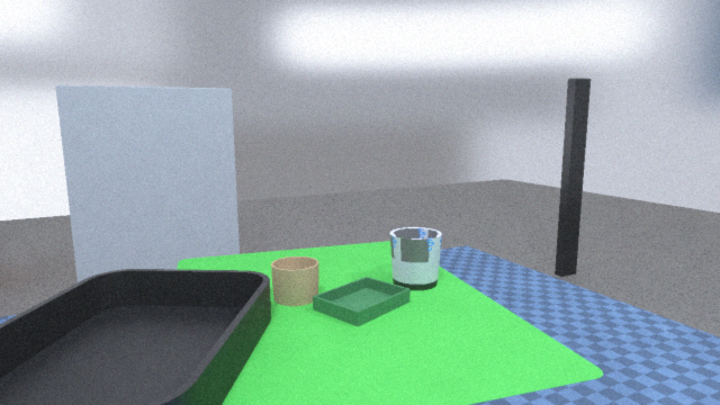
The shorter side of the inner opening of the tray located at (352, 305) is 3in.
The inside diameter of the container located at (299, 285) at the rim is 2in.
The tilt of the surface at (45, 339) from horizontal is 89 deg.
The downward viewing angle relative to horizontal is 10 deg.
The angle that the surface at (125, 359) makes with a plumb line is 90 deg.
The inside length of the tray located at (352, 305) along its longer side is 4in.
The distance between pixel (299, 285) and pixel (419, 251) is 7in.
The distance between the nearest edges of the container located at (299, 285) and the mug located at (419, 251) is 4in.
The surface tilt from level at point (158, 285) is 90 deg.
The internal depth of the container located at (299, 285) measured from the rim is 2in.
